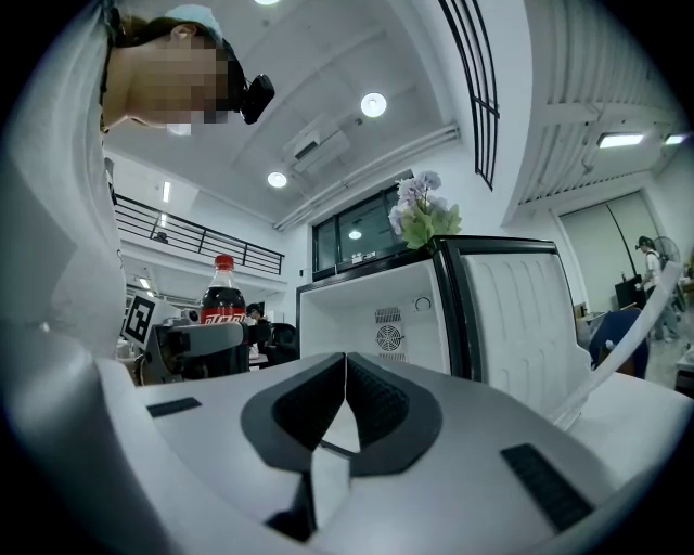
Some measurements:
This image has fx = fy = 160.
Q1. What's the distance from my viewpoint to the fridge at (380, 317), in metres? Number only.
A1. 0.546

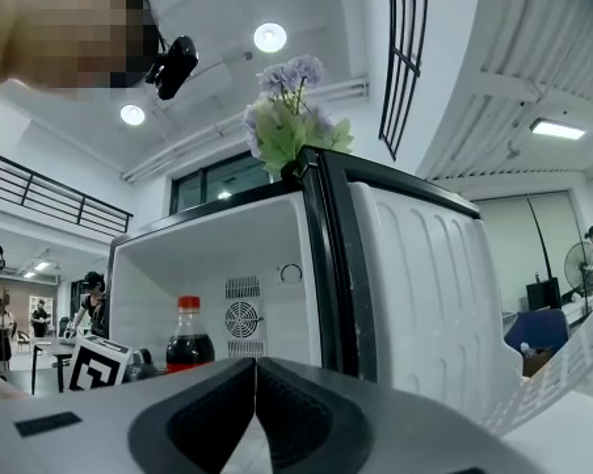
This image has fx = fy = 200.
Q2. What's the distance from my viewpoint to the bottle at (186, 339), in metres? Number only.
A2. 0.195

